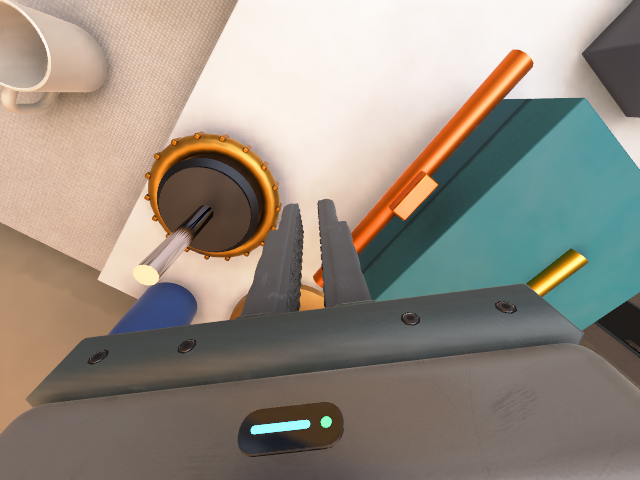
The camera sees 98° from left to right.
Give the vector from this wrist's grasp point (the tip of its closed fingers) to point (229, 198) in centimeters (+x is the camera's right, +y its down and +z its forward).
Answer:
(-8.3, -2.4, 7.0)

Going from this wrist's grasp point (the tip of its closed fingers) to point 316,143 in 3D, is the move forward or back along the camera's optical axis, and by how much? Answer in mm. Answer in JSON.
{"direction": "forward", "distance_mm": 112}

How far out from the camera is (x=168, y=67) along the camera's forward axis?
0.35 m

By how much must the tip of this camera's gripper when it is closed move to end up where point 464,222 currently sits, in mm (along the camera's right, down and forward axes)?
(124, 3, 18)

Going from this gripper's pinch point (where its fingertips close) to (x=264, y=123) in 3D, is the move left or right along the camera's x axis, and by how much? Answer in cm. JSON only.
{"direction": "left", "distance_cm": 5.4}

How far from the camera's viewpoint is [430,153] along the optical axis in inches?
8.80

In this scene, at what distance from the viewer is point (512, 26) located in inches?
10.89

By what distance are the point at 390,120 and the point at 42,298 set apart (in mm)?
584

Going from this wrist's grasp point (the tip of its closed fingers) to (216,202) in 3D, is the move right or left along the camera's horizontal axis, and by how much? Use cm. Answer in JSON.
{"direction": "left", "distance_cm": 9.6}

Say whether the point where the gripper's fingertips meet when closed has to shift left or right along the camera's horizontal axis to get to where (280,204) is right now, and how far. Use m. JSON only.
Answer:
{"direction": "left", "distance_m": 0.038}

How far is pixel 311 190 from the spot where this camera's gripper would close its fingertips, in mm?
143

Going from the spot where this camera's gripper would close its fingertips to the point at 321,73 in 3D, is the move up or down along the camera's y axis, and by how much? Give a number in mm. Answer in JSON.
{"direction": "up", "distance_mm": 155}

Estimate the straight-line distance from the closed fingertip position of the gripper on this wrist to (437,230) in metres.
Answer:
0.11

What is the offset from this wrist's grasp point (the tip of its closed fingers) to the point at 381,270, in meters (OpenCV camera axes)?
(0.068, 0.048, 0.070)

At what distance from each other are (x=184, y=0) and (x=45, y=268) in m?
0.48

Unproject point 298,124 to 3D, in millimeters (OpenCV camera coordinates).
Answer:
(-24, -128, 309)

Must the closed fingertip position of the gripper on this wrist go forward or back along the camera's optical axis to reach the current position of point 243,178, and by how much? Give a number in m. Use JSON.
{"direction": "forward", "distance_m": 0.071}

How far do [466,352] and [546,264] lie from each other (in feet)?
0.82

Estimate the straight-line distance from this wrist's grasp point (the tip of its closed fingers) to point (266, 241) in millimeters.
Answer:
64

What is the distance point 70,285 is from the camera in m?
0.49
